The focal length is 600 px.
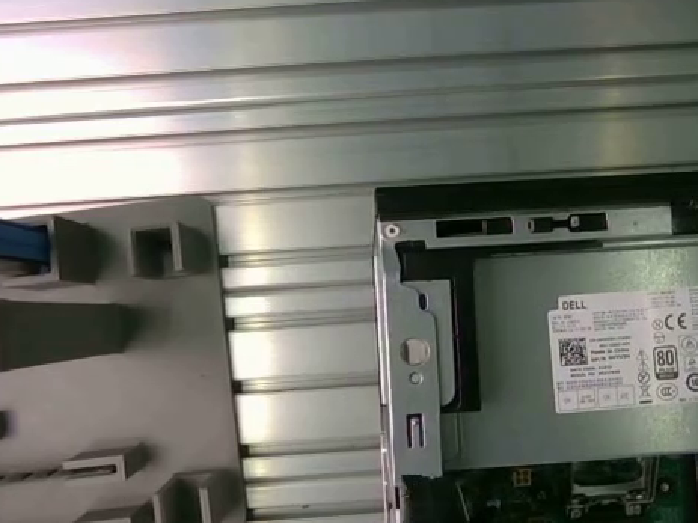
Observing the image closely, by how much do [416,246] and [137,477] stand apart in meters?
0.259

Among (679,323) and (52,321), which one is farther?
(52,321)

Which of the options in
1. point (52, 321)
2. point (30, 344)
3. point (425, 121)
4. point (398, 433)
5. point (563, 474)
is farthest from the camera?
point (425, 121)

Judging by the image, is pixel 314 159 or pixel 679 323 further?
pixel 314 159

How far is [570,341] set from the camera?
0.212 m

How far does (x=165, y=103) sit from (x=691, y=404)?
1.101 feet

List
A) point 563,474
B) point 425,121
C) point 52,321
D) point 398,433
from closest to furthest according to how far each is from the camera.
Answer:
point 398,433 < point 52,321 < point 563,474 < point 425,121

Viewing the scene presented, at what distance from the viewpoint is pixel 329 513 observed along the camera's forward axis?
365 millimetres

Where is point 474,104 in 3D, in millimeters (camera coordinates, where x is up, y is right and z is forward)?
(99, 80, 377)

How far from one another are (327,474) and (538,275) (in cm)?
21.4

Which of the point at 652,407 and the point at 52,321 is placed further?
the point at 52,321

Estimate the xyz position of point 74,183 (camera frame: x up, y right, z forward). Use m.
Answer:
(0.049, -0.173, 0.385)

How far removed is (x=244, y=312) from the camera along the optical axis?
375 mm

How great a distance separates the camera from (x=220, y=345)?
1.212ft

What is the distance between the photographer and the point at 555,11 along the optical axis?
1.241ft

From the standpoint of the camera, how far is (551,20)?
14.89 inches

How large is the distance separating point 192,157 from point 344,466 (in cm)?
21.5

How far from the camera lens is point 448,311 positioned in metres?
0.202

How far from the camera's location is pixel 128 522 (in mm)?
339

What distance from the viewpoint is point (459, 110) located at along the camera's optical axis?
37.7 cm

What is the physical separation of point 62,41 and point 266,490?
31.3 centimetres

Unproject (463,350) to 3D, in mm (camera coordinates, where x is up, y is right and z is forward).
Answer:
(-30, 39, 202)

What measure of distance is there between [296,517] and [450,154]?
0.806 feet
